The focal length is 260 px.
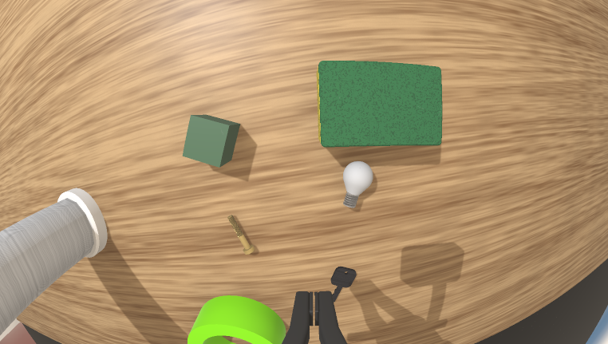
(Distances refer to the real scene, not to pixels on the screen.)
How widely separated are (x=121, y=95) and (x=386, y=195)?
28.9 centimetres

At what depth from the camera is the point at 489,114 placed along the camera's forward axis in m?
0.213

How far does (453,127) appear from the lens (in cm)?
21.7

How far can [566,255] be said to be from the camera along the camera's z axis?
0.843ft

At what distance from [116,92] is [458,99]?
0.349 meters

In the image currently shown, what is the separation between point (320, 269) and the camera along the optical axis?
9.86 inches

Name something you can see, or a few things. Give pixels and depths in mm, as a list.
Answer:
- sponge (378, 104): 175 mm
- key (342, 279): 250 mm
- bolt (241, 236): 234 mm
- cube (211, 140): 188 mm
- bulb (356, 181): 204 mm

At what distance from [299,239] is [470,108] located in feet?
0.711

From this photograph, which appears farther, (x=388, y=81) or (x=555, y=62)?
(x=555, y=62)

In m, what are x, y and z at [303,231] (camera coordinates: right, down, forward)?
(-0.001, 0.058, 0.241)

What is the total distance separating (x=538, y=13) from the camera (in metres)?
0.180

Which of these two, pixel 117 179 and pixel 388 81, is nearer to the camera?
pixel 388 81

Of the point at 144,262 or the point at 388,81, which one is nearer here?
the point at 388,81

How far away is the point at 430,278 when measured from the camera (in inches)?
10.04

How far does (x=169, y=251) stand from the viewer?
9.79 inches

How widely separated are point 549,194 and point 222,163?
0.403m

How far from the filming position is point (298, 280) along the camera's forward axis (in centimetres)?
25.4

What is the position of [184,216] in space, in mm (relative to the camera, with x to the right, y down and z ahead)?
(-122, 45, 239)
